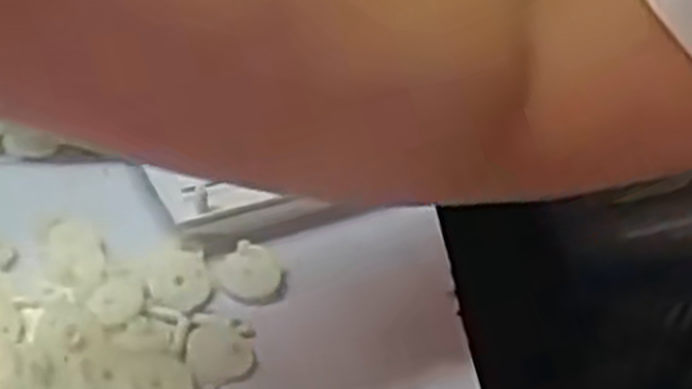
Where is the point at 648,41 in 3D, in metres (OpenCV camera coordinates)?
(0.082, -0.041, 0.305)

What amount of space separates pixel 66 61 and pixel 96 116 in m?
0.021

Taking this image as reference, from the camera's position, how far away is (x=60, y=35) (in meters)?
0.206

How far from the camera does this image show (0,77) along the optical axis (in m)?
0.211

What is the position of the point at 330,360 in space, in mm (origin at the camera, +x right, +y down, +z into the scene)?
(-6, 60, 379)

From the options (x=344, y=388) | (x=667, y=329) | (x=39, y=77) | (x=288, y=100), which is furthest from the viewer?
(x=667, y=329)

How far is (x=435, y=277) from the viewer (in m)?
0.410

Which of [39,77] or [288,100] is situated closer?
[39,77]

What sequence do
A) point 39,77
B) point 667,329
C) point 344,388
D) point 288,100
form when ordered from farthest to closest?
point 667,329, point 344,388, point 288,100, point 39,77

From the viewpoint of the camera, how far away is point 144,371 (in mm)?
346

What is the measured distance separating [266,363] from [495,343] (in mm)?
614

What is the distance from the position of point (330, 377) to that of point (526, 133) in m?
0.118

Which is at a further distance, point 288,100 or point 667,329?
point 667,329

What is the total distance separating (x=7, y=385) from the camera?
0.326m

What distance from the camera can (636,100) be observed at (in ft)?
1.021

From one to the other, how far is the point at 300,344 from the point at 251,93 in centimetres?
15.0

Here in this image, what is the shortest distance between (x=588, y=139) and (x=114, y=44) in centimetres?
15.5

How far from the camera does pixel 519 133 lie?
30.8cm

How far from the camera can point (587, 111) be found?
31.1 centimetres

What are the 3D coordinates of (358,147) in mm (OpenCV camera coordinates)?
(3, -12, 282)

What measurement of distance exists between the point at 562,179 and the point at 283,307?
4.70 inches

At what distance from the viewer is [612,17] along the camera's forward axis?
0.986ft
